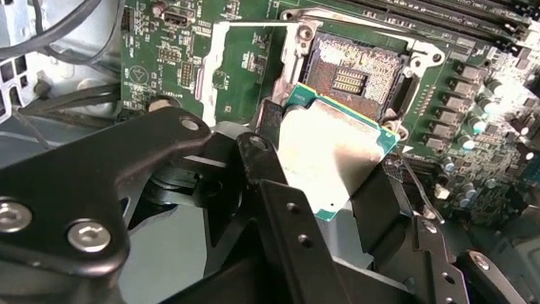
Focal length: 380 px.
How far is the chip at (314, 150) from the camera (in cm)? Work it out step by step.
Actual size ≈ 3.8 cm
Edge pixels: (280, 130), (364, 179)
Size in pixels = sqrt((364 - 280)^2 + (179 - 130)^2) = 97 px
Distance = focal length * actual size / size in pixels = 380 * 3.8 / 97 = 14.9 cm
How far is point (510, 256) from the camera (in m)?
0.26
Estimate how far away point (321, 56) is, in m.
0.23
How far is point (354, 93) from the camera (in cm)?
24.3
